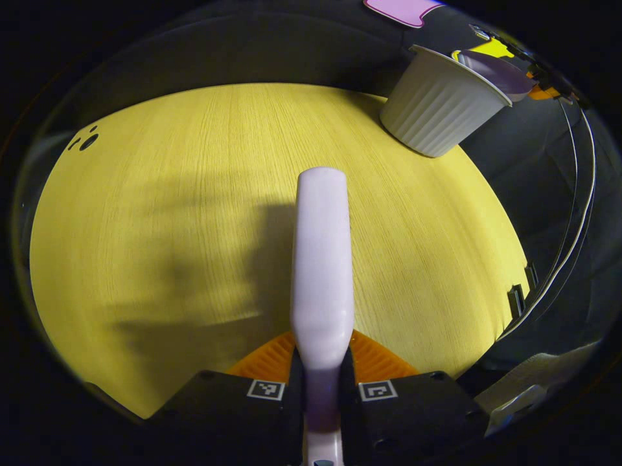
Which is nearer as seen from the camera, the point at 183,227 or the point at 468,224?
the point at 183,227

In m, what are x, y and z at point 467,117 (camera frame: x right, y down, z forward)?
(0.230, -0.199, 0.194)

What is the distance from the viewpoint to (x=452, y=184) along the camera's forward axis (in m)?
0.301

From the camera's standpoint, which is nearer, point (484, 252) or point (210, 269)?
point (210, 269)

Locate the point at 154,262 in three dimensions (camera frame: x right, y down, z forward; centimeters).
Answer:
(-15.0, 3.1, 15.5)

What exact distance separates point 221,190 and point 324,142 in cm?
15.3

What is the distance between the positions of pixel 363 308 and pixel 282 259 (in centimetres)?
9.3

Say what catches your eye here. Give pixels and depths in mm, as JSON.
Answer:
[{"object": "counter", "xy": [164, 226], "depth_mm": 169}, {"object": "broom", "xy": [322, 259], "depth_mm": 104}]

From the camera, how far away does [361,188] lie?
239 millimetres

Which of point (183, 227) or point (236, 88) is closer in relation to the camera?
point (183, 227)

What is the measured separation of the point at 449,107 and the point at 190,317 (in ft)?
1.388

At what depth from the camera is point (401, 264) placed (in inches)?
8.23

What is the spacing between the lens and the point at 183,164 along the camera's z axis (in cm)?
19.7

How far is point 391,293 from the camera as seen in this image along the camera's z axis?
19.3 cm

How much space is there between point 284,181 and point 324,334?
6.97 inches

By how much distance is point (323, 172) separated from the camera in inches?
5.00

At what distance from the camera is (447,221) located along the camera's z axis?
25.6 centimetres

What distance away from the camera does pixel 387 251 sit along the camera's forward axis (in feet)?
0.694
